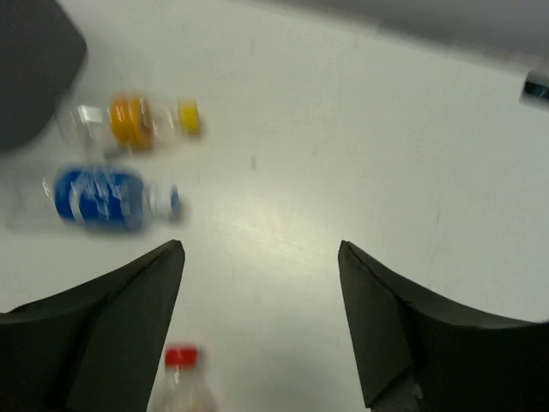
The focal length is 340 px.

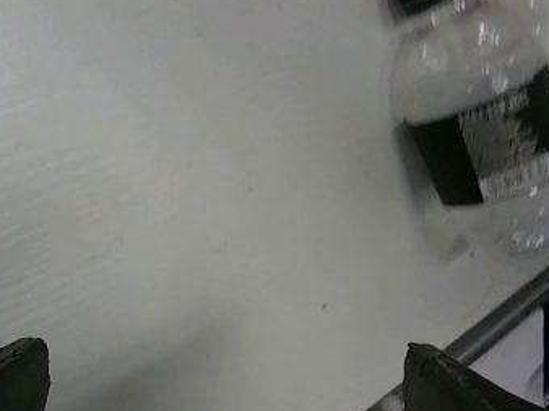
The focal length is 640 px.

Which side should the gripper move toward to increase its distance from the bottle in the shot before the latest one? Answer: Right
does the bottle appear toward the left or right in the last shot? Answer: Right
